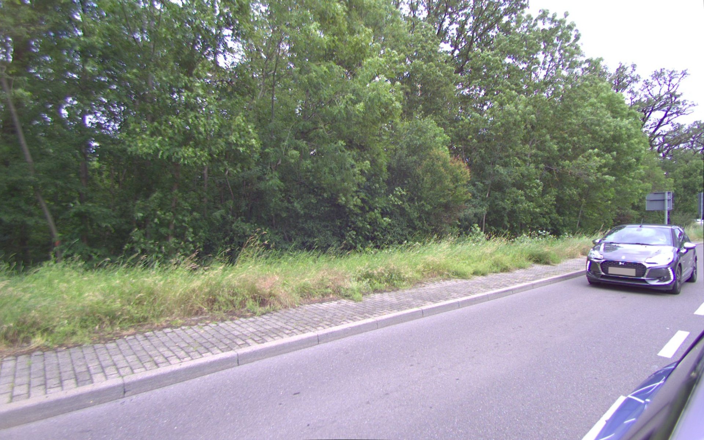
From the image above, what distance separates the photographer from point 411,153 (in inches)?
646

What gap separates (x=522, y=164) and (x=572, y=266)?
38.5 ft

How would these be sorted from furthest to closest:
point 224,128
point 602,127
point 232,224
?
point 602,127 > point 232,224 > point 224,128

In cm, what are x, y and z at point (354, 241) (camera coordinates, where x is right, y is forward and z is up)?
(28, 1444, -96)

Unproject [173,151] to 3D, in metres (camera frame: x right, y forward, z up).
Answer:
(-4.22, 8.85, 1.49)

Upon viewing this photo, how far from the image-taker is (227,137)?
380 inches

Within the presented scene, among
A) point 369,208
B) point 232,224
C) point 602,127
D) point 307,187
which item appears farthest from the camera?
point 602,127

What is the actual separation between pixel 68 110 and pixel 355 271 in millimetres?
7422

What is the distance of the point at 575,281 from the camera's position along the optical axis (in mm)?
8899

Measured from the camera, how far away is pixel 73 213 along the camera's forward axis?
9868 millimetres

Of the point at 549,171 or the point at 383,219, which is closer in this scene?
the point at 383,219

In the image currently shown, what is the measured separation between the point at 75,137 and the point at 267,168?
5706 mm

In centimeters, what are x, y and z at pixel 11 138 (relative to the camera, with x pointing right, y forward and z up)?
(-873, 945, 194)

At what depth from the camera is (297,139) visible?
11.3m

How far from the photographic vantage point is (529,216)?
25502mm

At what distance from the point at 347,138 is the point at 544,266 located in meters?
7.32

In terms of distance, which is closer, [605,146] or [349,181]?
[349,181]

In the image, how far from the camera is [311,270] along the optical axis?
670 cm

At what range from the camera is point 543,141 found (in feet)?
83.9

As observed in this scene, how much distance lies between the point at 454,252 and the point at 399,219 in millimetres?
5661

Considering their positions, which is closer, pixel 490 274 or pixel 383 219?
pixel 490 274

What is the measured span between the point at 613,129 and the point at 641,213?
28.5 meters

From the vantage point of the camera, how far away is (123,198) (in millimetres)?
12670
